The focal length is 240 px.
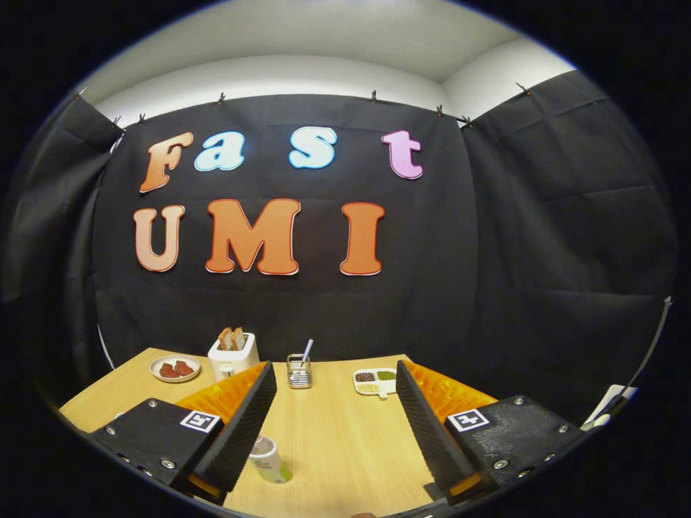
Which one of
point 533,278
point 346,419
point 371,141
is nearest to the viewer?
point 346,419

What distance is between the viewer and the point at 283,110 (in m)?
0.827

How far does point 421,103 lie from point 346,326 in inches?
56.87

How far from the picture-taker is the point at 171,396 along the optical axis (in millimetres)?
426

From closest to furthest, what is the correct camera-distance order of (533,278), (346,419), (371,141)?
(346,419) → (533,278) → (371,141)

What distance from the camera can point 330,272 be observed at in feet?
2.721

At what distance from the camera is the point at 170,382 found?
0.499 m

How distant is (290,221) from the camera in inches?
31.72

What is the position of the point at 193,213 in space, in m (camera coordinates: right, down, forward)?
(-0.591, -0.212, 0.769)

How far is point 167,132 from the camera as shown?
0.749 metres

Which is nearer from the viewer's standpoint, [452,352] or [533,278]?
[533,278]

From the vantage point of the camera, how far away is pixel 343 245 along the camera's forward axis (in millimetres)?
837

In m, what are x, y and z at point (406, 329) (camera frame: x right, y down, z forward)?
(0.241, 0.313, 0.868)

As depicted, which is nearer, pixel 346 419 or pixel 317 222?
pixel 346 419

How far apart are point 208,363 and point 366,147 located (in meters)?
1.162

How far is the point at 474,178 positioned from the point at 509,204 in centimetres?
26.7

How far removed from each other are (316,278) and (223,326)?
0.425m

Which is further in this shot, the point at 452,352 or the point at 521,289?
the point at 452,352

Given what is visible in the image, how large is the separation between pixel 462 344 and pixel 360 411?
2.081 feet

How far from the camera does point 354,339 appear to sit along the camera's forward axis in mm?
841

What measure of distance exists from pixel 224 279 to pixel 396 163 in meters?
0.853

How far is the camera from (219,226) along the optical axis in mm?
776

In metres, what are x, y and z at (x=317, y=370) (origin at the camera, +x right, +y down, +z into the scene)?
(-0.096, 0.440, 0.723)
